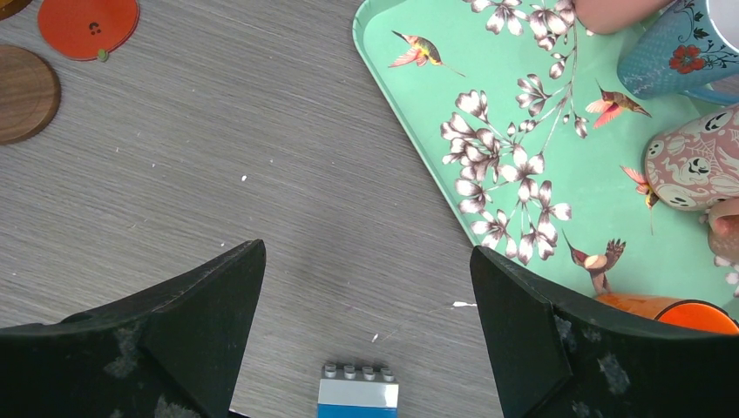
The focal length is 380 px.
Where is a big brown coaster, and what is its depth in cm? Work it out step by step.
Position in the image: (29, 82)
Edge pixels: (30, 51), (30, 137)
Apparent size = 137 − 51 = 86 px
Actual size ≈ 7.8 cm
Depth = focal length × actual size ÷ apparent size = 380 × 7.8 ÷ 86 = 34.5 cm
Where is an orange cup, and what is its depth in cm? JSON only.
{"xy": [694, 313], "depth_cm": 27.7}
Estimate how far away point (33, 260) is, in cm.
31.5
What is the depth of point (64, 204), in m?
0.323
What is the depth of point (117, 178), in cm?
33.0
